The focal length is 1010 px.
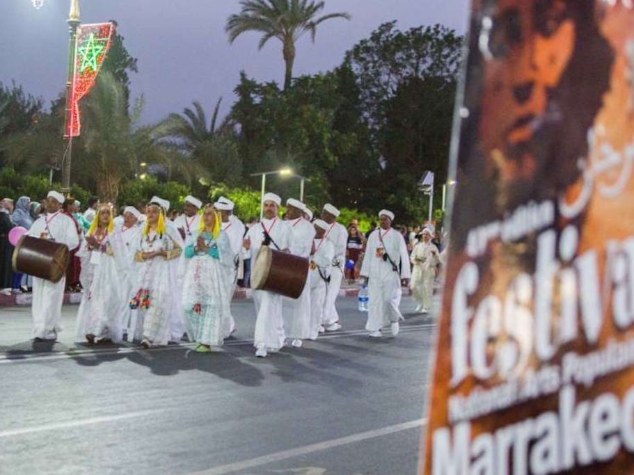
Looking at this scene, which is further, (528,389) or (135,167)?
(135,167)

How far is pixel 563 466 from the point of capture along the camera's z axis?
6.21 feet

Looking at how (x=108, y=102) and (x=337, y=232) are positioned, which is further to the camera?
(x=108, y=102)

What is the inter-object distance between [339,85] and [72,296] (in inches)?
1476

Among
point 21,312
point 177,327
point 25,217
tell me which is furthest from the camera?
point 25,217

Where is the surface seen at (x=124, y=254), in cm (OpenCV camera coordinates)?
(-238, 21, 1245)

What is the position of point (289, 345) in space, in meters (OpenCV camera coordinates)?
(-0.36, 1.41, 13.21)

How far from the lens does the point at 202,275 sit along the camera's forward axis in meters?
11.7

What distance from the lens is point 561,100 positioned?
1.88 metres

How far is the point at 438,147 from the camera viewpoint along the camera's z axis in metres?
55.6

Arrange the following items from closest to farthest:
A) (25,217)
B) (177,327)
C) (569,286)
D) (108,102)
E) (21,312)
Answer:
(569,286), (177,327), (21,312), (25,217), (108,102)

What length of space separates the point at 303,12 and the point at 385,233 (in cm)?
2951

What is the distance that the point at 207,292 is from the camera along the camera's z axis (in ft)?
38.3

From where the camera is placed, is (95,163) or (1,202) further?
(95,163)

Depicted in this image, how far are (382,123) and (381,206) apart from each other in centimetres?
496

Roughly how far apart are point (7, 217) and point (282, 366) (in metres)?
9.11

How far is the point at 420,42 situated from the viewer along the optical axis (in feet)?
180

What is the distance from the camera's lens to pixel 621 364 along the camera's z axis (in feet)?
6.26

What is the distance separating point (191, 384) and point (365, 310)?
10.9 meters

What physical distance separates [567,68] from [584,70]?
1.7 inches

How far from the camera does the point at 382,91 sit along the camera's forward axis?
55685 mm

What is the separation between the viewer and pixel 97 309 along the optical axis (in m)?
12.0

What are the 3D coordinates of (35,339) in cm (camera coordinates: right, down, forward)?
(-337, 122, 1194)
